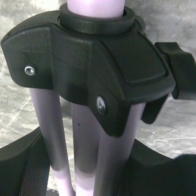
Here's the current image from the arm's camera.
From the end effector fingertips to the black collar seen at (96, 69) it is 96 mm.
